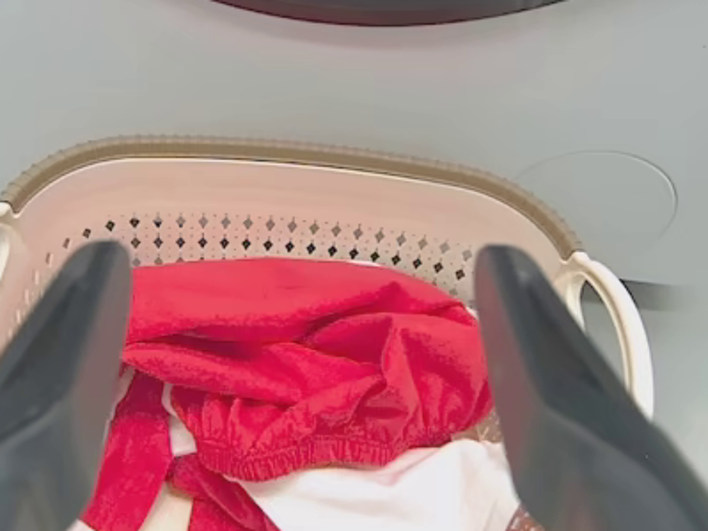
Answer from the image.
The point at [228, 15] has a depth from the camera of 16 inches.
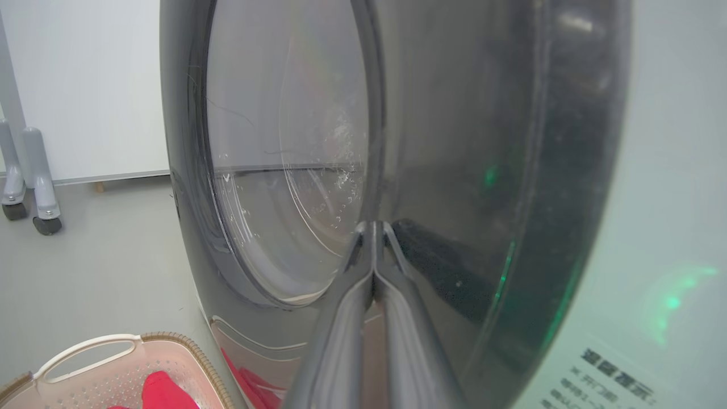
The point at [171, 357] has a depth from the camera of 14 inches.
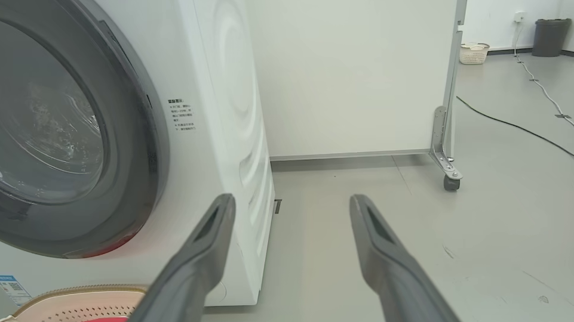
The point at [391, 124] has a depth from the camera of 40 inches.
